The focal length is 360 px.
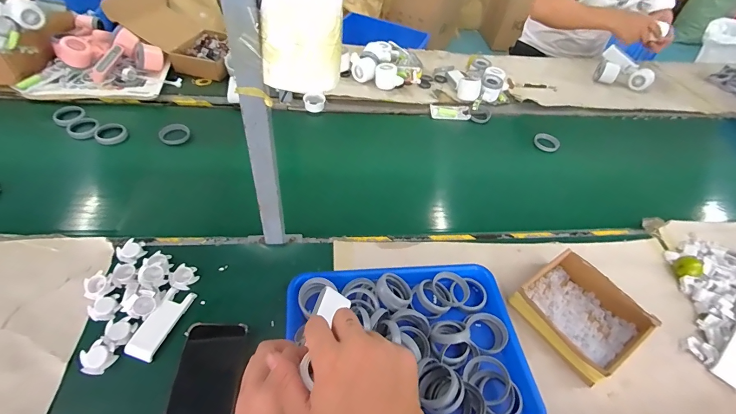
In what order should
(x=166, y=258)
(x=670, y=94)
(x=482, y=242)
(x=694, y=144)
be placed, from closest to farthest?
(x=166, y=258), (x=482, y=242), (x=694, y=144), (x=670, y=94)

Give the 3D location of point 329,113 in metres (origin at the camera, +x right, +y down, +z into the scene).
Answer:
(-0.102, -0.245, 0.945)

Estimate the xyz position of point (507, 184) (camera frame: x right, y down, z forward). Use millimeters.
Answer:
(379, -61, 972)

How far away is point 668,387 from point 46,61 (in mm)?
1503

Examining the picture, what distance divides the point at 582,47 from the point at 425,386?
1696 millimetres

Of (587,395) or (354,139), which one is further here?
(354,139)

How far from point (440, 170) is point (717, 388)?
68.8 centimetres

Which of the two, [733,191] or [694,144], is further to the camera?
[694,144]

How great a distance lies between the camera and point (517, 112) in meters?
1.01

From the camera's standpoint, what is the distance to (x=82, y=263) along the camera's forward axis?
0.57 meters

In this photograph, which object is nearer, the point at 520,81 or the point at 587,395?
the point at 587,395

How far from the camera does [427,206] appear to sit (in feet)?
3.41

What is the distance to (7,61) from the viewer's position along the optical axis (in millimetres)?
855

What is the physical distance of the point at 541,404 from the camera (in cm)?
47.7

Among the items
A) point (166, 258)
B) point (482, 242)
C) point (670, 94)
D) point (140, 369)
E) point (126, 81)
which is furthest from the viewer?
point (670, 94)

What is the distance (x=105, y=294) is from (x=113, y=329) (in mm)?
59

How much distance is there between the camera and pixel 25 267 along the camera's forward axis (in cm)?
56.1

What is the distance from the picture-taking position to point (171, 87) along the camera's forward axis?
2.967ft

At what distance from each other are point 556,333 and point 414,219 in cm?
56.0

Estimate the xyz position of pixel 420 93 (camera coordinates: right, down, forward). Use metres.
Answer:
(0.151, -0.326, 1.024)

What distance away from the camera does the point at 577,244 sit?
70.0 cm

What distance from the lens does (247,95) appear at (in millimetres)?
392

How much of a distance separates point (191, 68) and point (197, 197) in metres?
0.45
